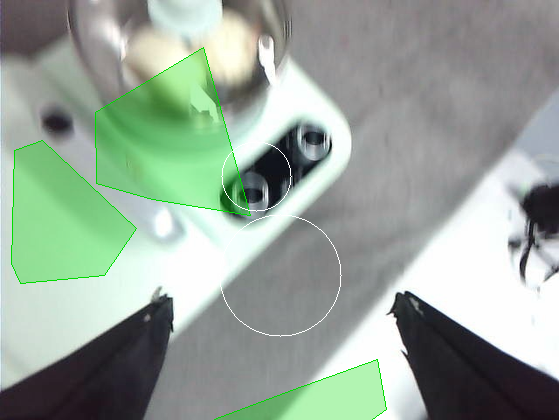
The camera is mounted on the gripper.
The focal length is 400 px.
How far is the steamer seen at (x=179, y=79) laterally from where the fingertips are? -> My estimate is 3.1 inches left.
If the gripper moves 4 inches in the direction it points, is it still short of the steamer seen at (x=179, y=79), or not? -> yes
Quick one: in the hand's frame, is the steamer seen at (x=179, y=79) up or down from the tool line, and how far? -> Just 2.3 inches up.
